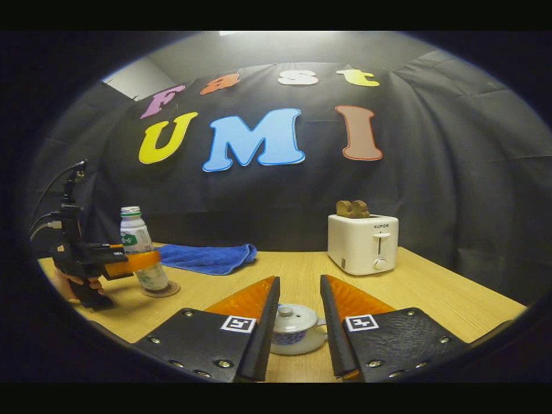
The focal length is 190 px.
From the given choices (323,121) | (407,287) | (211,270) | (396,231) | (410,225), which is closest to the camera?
(407,287)

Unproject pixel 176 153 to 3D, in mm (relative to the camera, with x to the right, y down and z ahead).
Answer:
(-413, -250, 640)

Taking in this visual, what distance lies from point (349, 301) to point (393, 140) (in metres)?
0.683

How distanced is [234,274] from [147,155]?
2.398 feet

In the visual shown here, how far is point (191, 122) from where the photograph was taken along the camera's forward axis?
64.3cm

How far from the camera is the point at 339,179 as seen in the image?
0.560 meters

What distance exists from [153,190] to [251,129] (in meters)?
0.503

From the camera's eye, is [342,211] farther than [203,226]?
No

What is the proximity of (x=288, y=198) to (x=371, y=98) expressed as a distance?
0.600 m

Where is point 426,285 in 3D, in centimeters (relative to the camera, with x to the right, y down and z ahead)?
(28.4, 16.9, 22.3)

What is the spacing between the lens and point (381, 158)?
21.18 inches

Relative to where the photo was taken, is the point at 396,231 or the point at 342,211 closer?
the point at 396,231

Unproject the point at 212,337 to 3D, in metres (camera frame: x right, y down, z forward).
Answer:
(-0.028, 0.060, 0.053)

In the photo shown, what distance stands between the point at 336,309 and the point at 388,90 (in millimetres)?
926

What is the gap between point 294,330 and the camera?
12.7cm

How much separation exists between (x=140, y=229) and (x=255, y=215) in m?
0.399

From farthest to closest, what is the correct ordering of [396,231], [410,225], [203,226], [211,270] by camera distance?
1. [203,226]
2. [410,225]
3. [211,270]
4. [396,231]

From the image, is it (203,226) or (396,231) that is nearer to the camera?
(396,231)

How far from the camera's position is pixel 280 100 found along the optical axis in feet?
1.963

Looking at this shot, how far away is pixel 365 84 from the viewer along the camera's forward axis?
55.0cm

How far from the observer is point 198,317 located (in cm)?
6.6

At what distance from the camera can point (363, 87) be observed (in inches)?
21.71

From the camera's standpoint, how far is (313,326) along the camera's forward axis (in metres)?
0.132
